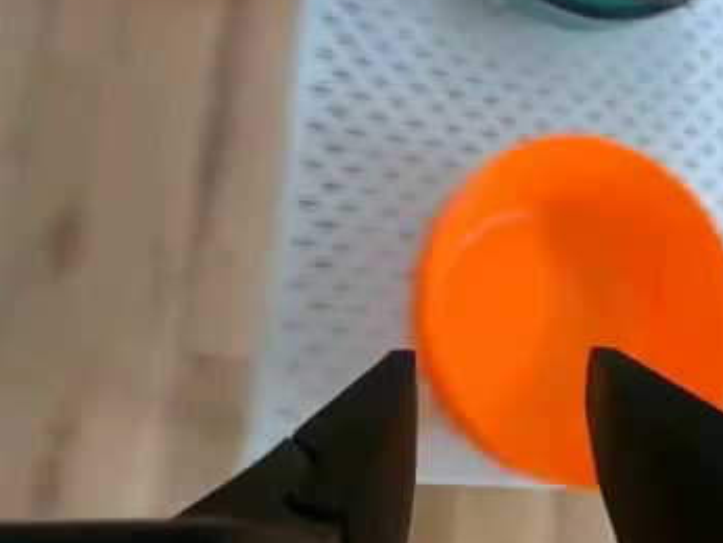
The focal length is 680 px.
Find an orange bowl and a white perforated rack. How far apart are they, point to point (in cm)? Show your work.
Orange bowl: pixel (573, 262), depth ≈ 27.2 cm
White perforated rack: pixel (435, 80), depth ≈ 28.7 cm
Gap across the image ≈ 9.5 cm
Depth gap = 28.7 - 27.2 = 1.5 cm
Total distance = sqrt(gap across the image^2 + depth gap^2) = sqrt(9.5^2 + 1.5^2) = 9.6 cm
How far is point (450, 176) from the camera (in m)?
0.28
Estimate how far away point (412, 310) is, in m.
0.25
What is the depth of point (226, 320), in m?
0.38
